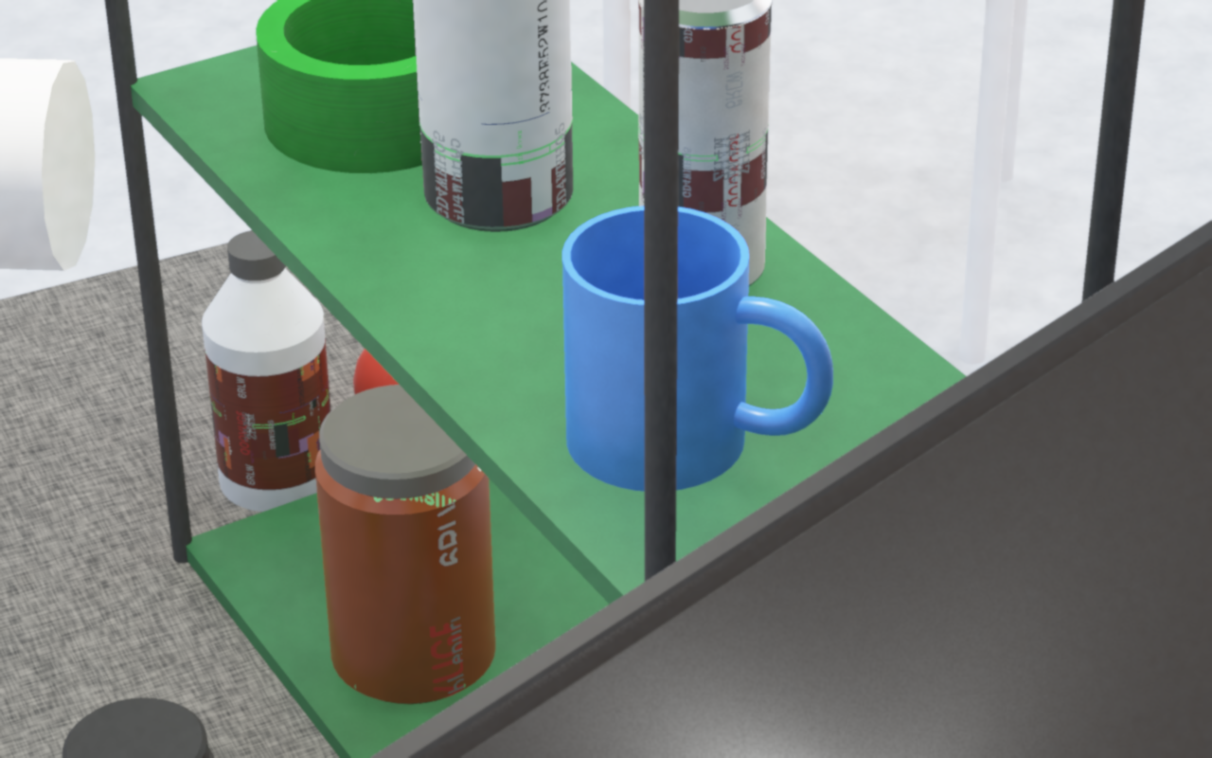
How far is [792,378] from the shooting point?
112.3cm

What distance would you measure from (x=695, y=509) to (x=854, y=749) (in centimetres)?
27.4

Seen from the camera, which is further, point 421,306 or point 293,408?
point 293,408

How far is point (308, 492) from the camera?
152.7 cm

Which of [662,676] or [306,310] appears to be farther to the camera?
[306,310]

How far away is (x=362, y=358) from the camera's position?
1560mm

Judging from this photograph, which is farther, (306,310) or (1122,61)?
(306,310)

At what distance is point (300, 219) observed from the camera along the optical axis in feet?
4.024

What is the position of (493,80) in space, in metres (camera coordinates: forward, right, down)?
(1.169, -0.047, -0.125)

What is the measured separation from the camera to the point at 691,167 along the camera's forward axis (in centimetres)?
113.0

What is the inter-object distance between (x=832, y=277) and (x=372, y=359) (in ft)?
1.418

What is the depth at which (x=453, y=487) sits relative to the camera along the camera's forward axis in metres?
1.315

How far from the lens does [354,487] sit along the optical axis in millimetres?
1307

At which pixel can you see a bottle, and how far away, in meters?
[265, 379], 1.477 meters

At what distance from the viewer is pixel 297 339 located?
58.00 inches

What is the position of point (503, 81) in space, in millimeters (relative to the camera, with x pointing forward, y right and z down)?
(1170, -43, -124)

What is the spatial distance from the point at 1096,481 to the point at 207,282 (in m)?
0.976

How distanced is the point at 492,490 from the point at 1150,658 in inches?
26.10
